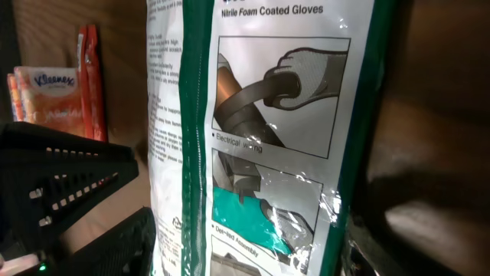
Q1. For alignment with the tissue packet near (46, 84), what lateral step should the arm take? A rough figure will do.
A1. 17 centimeters to the left.

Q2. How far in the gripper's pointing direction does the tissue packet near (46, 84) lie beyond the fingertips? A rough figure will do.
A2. 14 centimeters.

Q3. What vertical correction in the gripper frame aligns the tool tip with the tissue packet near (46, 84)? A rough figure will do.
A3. 2 centimeters up.

